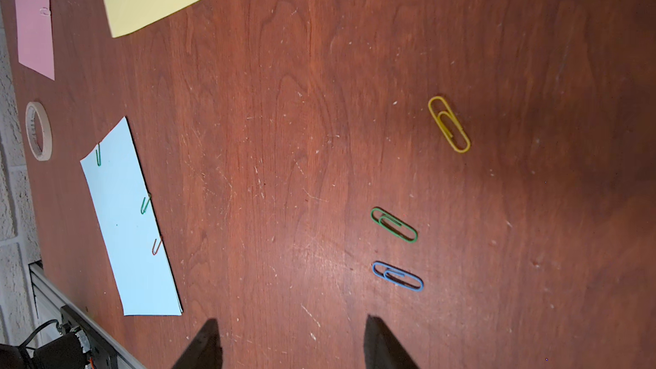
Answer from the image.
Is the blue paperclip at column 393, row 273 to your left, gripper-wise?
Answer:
No.
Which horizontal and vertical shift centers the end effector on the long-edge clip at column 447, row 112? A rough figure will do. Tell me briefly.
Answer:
You'd go 7 cm to the right and 5 cm up.
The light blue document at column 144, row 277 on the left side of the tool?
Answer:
Yes.
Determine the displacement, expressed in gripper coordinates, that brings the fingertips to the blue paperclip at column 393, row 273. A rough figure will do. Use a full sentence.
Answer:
Move 6 cm to the right, 4 cm down and 6 cm forward.
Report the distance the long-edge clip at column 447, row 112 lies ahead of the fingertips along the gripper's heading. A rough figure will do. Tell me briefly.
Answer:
8 cm.
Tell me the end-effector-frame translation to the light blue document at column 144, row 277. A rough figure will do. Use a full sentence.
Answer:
Move the gripper 18 cm to the left, 17 cm down and 19 cm forward.
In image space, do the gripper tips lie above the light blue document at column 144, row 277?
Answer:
No.
